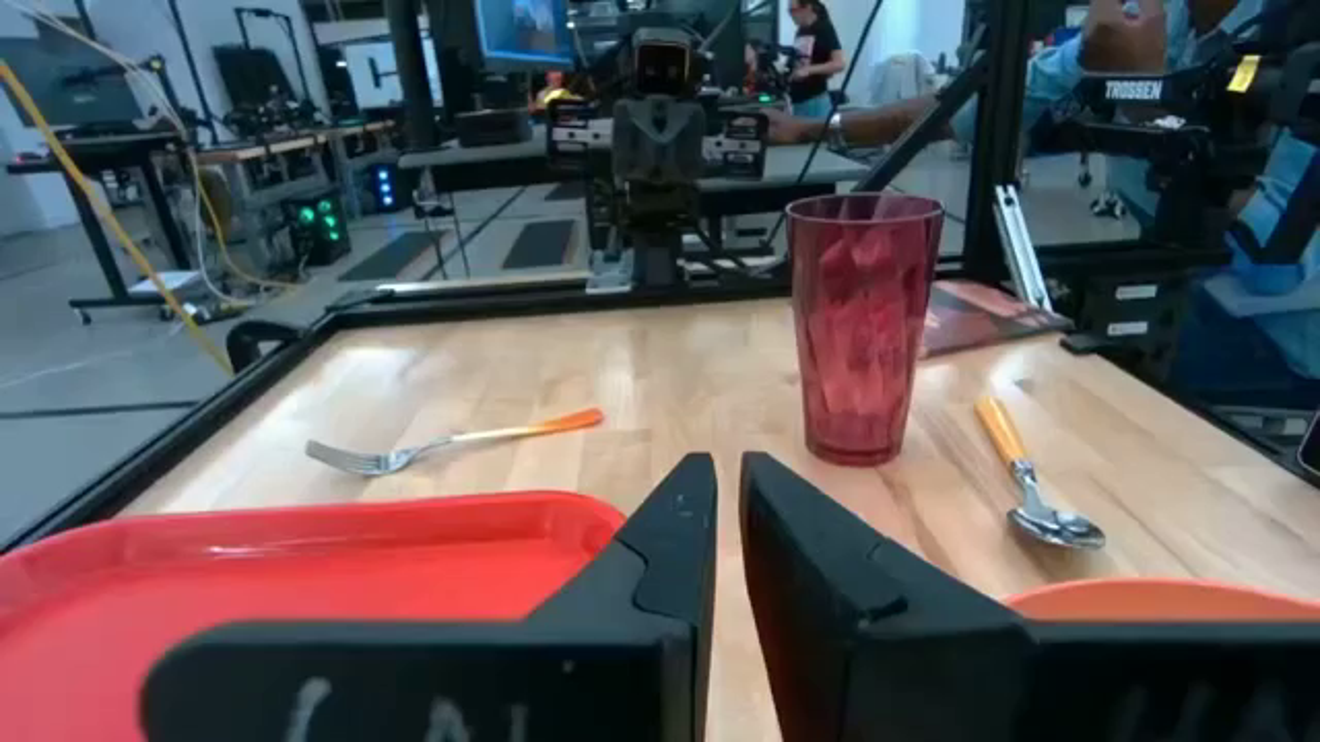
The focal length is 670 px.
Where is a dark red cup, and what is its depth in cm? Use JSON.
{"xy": [863, 235], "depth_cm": 36.8}
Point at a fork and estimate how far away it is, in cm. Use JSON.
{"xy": [374, 464], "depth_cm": 47.2}
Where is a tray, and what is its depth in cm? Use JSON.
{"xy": [120, 586], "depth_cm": 37.2}
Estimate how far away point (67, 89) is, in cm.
403.6
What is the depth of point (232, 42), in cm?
510.1
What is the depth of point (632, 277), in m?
0.785
